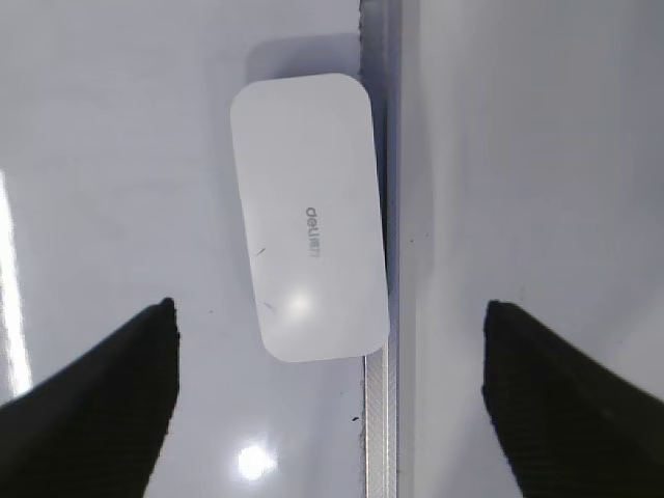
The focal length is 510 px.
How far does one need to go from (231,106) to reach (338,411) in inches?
6.57

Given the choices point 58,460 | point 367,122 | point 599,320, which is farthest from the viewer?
point 599,320

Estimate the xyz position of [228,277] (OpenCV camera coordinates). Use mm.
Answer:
(-53, 24, 256)

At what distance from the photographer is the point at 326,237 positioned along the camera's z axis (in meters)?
0.227

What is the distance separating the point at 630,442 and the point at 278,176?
174mm

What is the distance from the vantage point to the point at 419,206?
0.256m

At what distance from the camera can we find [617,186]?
25.6cm

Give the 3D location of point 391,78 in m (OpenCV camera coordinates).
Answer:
(0.027, -0.071, 0.237)

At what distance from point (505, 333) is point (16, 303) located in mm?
250

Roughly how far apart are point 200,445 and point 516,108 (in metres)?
0.239

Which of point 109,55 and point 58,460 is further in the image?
point 109,55

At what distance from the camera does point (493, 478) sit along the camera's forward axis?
11.57 inches

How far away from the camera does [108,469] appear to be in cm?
8.1

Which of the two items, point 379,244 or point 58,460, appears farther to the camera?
point 379,244

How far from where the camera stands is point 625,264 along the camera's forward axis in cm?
26.5

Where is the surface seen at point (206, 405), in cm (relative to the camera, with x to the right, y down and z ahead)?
(-6.8, 9.3, 27.2)

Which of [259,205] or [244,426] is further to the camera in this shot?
[244,426]

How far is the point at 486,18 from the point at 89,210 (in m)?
0.208

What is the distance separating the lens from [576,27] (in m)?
0.237

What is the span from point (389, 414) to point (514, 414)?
0.189 metres

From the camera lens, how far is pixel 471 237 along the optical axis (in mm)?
260

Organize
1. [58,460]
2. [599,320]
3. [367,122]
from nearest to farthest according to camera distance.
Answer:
[58,460] → [367,122] → [599,320]

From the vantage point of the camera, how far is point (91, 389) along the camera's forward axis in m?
0.079
